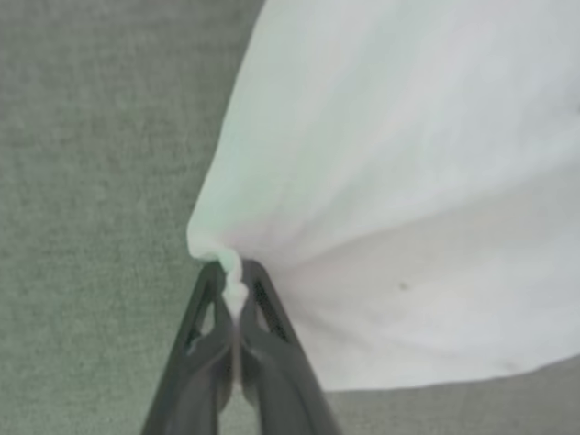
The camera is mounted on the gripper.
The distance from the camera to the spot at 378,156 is 10.1 centimetres.
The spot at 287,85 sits 9.3 centimetres from the camera.
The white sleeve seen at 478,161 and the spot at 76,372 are 11.0 centimetres apart.
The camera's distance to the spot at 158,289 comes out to 10.7 centimetres.
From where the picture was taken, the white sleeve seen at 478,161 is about 10.5 centimetres away.
